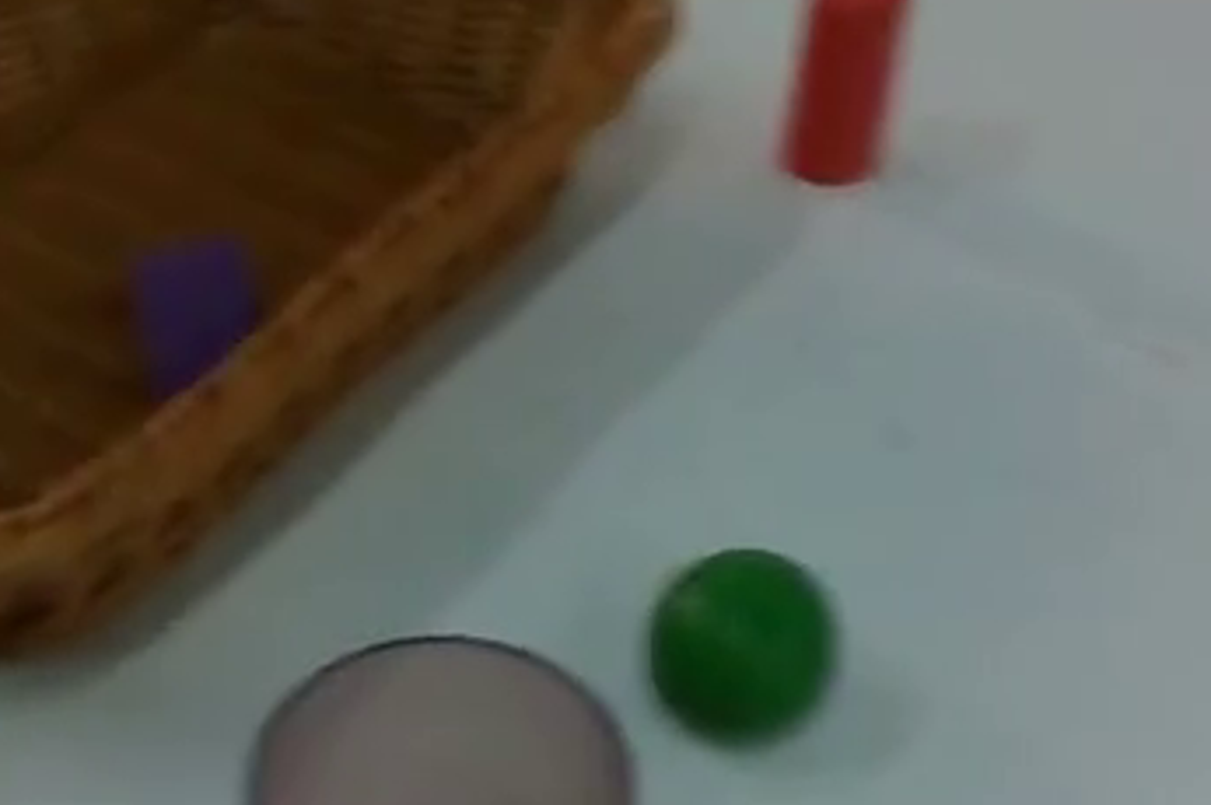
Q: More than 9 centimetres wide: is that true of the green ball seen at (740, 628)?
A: No
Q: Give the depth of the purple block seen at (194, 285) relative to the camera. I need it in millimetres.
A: 568
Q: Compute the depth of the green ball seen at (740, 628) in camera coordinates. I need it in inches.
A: 18.9
